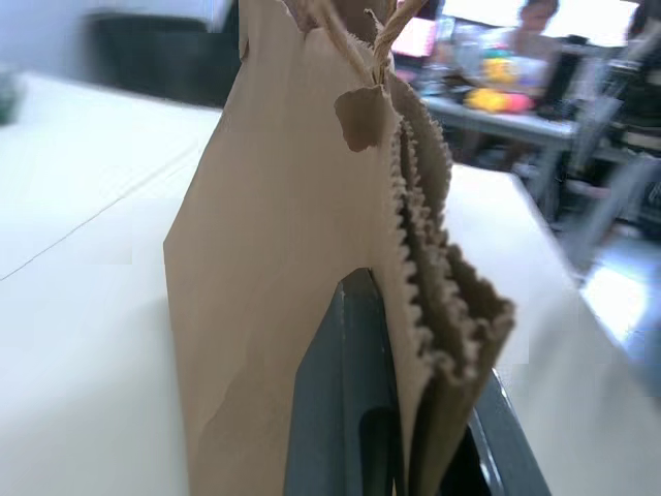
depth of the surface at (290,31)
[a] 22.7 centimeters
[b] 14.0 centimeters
[b] 14.0 centimeters

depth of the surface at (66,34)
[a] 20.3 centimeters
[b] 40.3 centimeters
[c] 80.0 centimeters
[c] 80.0 centimeters

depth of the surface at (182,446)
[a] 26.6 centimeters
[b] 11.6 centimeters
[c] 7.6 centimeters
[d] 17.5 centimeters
[d] 17.5 centimeters

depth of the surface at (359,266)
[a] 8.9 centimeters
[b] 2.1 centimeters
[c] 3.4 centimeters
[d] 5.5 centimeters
[a] 8.9 centimeters

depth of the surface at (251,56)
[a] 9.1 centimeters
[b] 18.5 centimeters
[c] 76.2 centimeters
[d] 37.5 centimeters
[b] 18.5 centimeters

